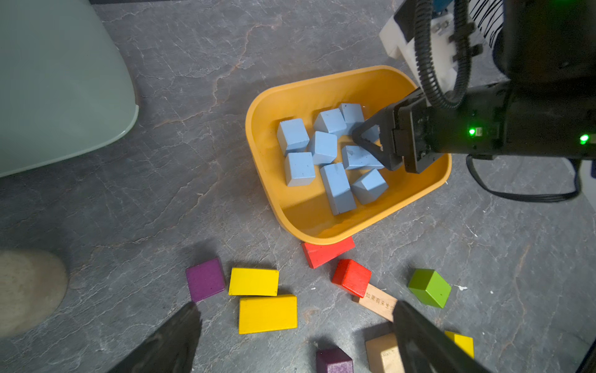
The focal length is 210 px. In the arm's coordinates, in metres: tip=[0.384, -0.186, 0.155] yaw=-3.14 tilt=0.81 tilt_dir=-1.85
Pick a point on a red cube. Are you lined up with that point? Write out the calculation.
Red cube: at (352, 276)
Going straight down, the gripper lands at: (261, 278)
Gap right in the image ≈ 0.097 m
Gap up in the image ≈ 0.001 m
Image right, in the arm's axes = (cos(yaw), sin(yaw)) = (cos(-3.14), sin(-3.14)) = (-1.000, -0.002)
Image up, in the arm's axes = (-sin(yaw), cos(yaw)) = (0.002, -1.000)
Move = gap right * image right + gap up * image up = 0.097 * (-1.000, -0.002) + 0.001 * (0.002, -1.000) = (-0.097, -0.001) m
Target = tip + move = (0.384, -0.186) + (-0.097, -0.001) = (0.287, -0.187) m
Distance to move = sqrt((-0.097)^2 + (-0.001)^2) = 0.097 m
Lined up (within 0.02 m)? 0.097 >= 0.02, so no
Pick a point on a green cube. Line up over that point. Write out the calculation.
Green cube: at (431, 289)
Going straight down, the gripper lands at: (261, 278)
Gap right in the image ≈ 0.202 m
Gap up in the image ≈ -0.016 m
Image right, in the arm's axes = (cos(yaw), sin(yaw)) = (cos(-3.14), sin(-3.14)) = (-1.000, -0.002)
Image up, in the arm's axes = (-sin(yaw), cos(yaw)) = (0.002, -1.000)
Move = gap right * image right + gap up * image up = 0.202 * (-1.000, -0.002) + (-0.016) * (0.002, -1.000) = (-0.202, 0.016) m
Target = tip + move = (0.384, -0.186) + (-0.202, 0.016) = (0.182, -0.170) m
Distance to move = sqrt((-0.202)^2 + 0.016^2) = 0.203 m
Lined up before the move (within 0.02 m)? 0.203 >= 0.02, so no
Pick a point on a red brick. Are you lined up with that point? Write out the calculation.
Red brick: at (319, 254)
Going straight down, the gripper lands at: (261, 278)
Gap right in the image ≈ 0.065 m
Gap up in the image ≈ 0.022 m
Image right, in the arm's axes = (cos(yaw), sin(yaw)) = (cos(-3.14), sin(-3.14)) = (-1.000, -0.002)
Image up, in the arm's axes = (-sin(yaw), cos(yaw)) = (0.002, -1.000)
Move = gap right * image right + gap up * image up = 0.065 * (-1.000, -0.002) + 0.022 * (0.002, -1.000) = (-0.065, -0.022) m
Target = tip + move = (0.384, -0.186) + (-0.065, -0.022) = (0.319, -0.208) m
Distance to move = sqrt((-0.065)^2 + (-0.022)^2) = 0.069 m
Lined up (within 0.02 m)? 0.069 >= 0.02, so no
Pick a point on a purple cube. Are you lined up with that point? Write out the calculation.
Purple cube: at (205, 280)
Going straight down, the gripper lands at: (261, 278)
Gap right in the image ≈ -0.053 m
Gap up in the image ≈ 0.000 m
Image right, in the arm's axes = (cos(yaw), sin(yaw)) = (cos(-3.14), sin(-3.14)) = (-1.000, -0.002)
Image up, in the arm's axes = (-sin(yaw), cos(yaw)) = (0.002, -1.000)
Move = gap right * image right + gap up * image up = -0.053 * (-1.000, -0.002) + 0.000 * (0.002, -1.000) = (0.053, 0.000) m
Target = tip + move = (0.384, -0.186) + (0.053, 0.000) = (0.437, -0.186) m
Distance to move = sqrt(0.053^2 + 0.000^2) = 0.053 m
Lined up (within 0.02 m)? 0.053 >= 0.02, so no
